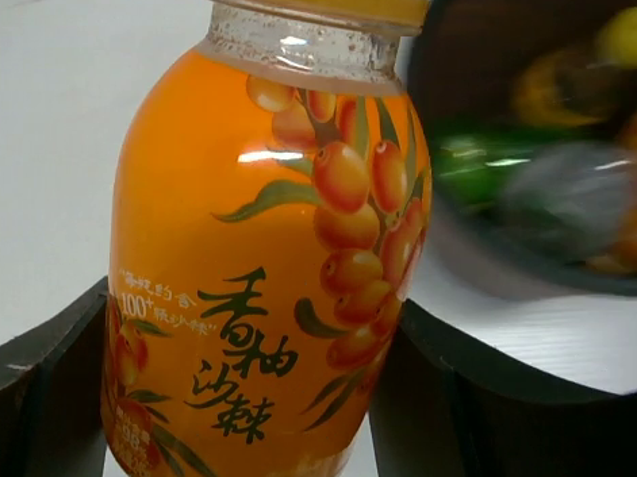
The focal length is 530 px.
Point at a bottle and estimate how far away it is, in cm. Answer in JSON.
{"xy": [574, 87], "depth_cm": 33.7}
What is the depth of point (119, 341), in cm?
9.5
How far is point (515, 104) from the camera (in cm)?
37.2
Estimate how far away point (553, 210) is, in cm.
25.9
